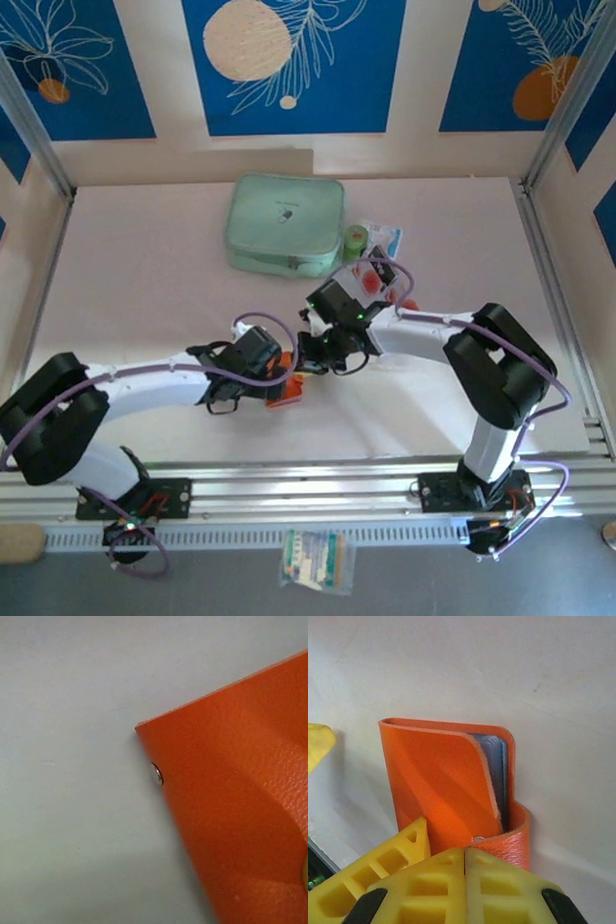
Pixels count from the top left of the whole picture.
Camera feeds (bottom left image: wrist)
[request] What is the fingertip distance to the small metal stud near (157, 773) (centimeters)? Roughly is fine. Don't use digits.
[reply] two centimetres
[request] Which horizontal and vertical shift centers the end effector on the card holder near (287, 772) (centimeters)? Roughly is fine. Don't use digits.
[reply] right four centimetres, then up two centimetres
